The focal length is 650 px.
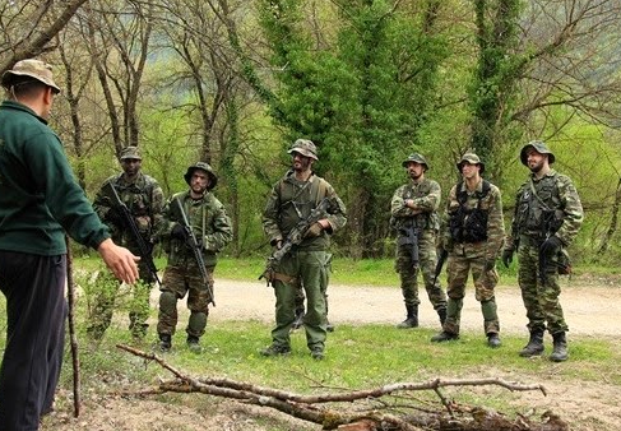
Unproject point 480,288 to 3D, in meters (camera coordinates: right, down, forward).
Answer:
(2.09, 0.90, 7.88)

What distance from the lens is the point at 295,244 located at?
23.5 feet

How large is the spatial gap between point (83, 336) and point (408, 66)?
1329cm

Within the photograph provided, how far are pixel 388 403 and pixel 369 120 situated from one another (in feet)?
41.3

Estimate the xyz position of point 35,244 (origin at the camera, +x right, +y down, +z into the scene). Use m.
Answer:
(-1.45, 0.15, 3.51)

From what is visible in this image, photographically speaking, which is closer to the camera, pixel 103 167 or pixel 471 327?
pixel 471 327

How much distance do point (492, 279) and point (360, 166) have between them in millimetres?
9113

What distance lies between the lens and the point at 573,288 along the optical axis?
508 inches

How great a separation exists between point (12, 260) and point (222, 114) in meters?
20.5

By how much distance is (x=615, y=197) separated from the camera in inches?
697

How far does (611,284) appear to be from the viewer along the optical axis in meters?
13.3

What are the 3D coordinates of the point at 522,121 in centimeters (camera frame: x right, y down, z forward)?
(555, -246, 1688)

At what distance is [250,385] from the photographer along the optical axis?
470 cm

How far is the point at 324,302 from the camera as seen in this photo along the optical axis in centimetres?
721

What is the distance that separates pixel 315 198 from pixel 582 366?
3.44 metres

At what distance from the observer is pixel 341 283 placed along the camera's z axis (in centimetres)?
1415

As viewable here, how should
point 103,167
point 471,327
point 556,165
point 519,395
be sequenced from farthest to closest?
point 103,167 → point 556,165 → point 471,327 → point 519,395

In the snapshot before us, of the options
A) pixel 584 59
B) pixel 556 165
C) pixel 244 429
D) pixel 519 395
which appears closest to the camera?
pixel 244 429

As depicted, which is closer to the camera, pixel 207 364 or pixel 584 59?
pixel 207 364

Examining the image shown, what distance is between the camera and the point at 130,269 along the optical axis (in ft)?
10.9

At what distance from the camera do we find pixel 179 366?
607 centimetres

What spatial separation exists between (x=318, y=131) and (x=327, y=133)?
11.0 inches

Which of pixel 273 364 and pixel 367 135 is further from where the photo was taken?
pixel 367 135
